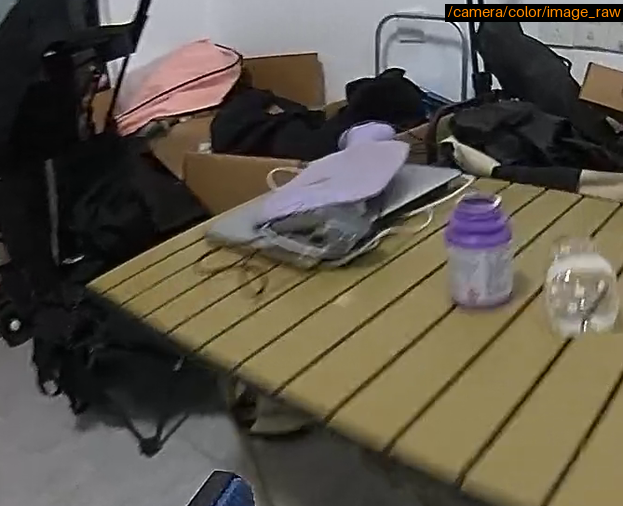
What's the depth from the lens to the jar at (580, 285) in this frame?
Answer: 44.7 cm
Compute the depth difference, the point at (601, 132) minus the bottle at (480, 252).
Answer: 46.0 cm
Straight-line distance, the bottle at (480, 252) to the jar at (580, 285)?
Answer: 9.4 cm
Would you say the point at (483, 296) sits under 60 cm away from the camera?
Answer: yes
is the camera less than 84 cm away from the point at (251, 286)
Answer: yes
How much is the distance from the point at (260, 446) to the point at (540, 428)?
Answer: 80.1 cm
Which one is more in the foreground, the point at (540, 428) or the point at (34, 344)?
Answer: the point at (540, 428)
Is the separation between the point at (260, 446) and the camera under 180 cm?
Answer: yes
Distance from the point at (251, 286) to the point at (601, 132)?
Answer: 71.9 cm
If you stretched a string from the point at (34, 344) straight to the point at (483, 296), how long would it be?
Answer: 100.1 cm
